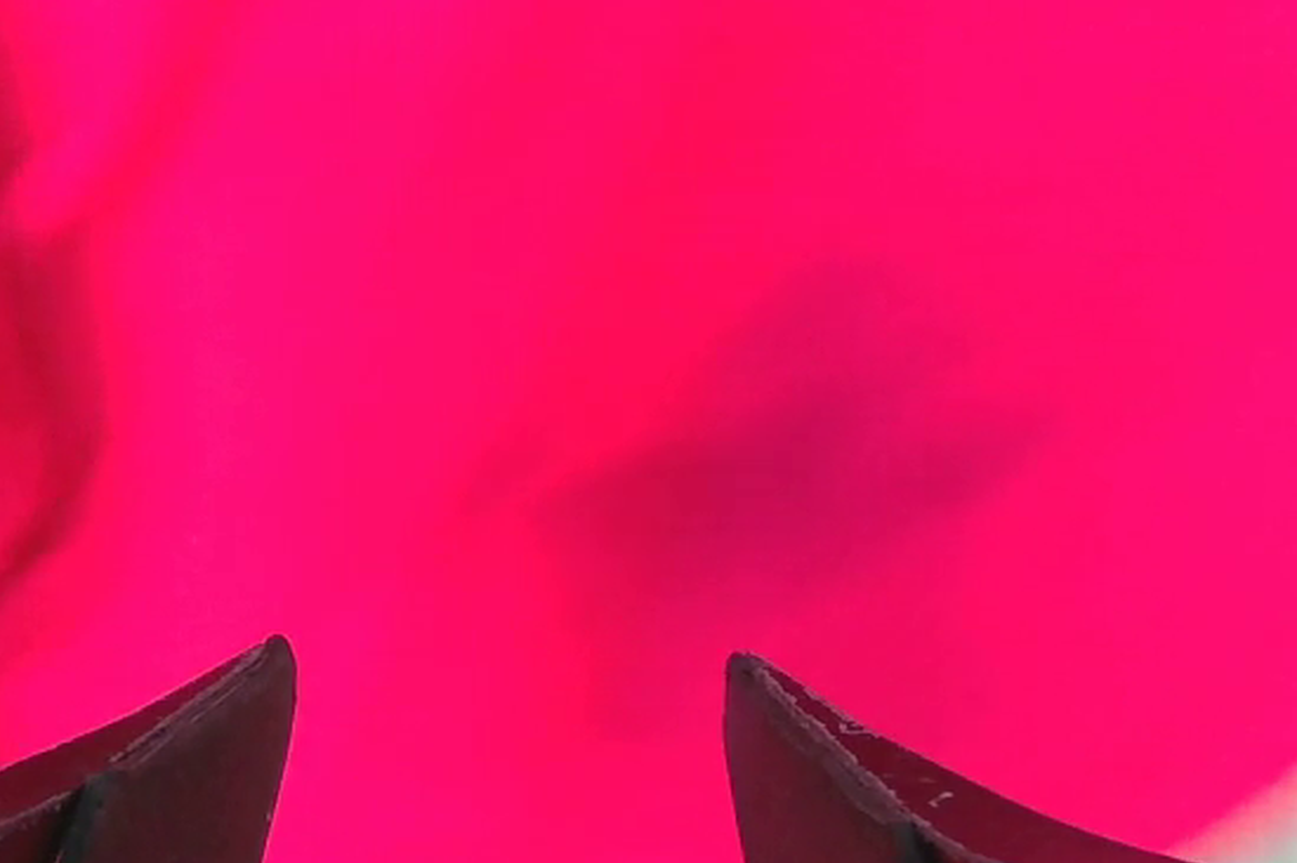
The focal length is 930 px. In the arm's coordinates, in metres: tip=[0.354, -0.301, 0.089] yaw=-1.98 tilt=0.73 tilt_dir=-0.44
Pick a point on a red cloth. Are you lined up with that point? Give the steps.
Red cloth: at (534, 352)
Going straight down, the gripper lands at: (514, 593)
Gap right in the picture: about 0.004 m
Gap up in the picture: about 0.054 m
Picture right, in the arm's axes = (cos(yaw), sin(yaw)) = (cos(-1.98), sin(-1.98)) = (-0.398, -0.917)
Picture up, in the arm's axes = (-sin(yaw), cos(yaw)) = (0.917, -0.398)
Move = gap right * picture right + gap up * picture up = 0.004 * (-0.398, -0.917) + 0.054 * (0.917, -0.398) = (0.048, -0.025) m
Target = tip + move = (0.354, -0.301) + (0.048, -0.025) = (0.402, -0.326) m
Length of the move = sqrt(0.048^2 + (-0.025)^2) = 0.054 m
Lined up (within 0.02 m)? 0.054 >= 0.02, so no
